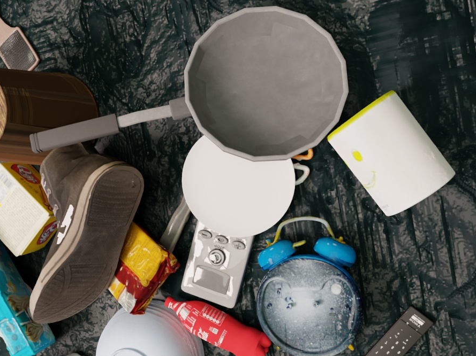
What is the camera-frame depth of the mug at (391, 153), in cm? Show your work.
Opposite edges: (358, 112), (424, 199)
Real size parallel to the image plane ≈ 11.5 cm
Apparent size = √((424 - 358)² + (199 - 112)²) = 109 px
Focal length ≈ 490 px
Distance = focal length · real size / apparent size = 490 · 11.5 / 109 = 51.7 cm
